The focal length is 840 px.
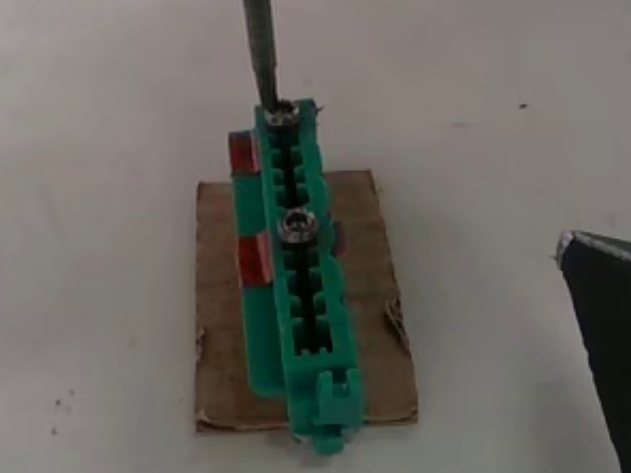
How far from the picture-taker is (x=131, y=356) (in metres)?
0.112

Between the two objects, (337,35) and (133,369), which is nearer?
(133,369)

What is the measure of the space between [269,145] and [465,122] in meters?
0.039

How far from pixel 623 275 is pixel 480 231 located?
3.4cm

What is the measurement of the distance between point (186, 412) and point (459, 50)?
0.079m

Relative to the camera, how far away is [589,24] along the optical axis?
5.95 inches

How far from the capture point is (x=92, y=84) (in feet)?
0.473

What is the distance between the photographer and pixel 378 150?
0.134 metres

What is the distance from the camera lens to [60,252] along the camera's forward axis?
12.2 centimetres

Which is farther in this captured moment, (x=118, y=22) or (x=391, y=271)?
(x=118, y=22)

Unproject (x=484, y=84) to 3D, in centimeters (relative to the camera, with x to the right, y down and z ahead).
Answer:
(2.7, -2.5, 14.2)

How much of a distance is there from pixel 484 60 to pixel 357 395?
72mm

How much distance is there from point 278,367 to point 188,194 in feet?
0.123

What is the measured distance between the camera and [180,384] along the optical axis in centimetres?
10.9

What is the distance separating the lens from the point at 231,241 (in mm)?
121

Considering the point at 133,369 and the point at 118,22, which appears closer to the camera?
the point at 133,369

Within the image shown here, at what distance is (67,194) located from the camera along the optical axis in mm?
129

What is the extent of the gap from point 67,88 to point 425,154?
63mm

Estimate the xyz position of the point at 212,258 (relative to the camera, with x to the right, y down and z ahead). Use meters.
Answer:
(-0.015, 0.003, 0.119)

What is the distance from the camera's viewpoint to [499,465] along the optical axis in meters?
0.103

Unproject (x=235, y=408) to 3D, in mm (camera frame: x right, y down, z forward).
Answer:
(-10, 21, 106)
